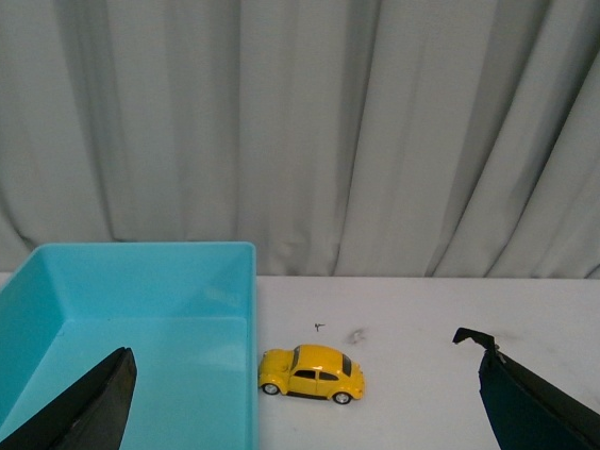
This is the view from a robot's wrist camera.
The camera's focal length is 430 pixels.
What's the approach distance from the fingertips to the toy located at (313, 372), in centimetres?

21.9

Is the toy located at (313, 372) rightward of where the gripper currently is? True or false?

true

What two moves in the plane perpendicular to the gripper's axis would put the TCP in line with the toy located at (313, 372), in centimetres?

right by 4.2, then down by 22.4

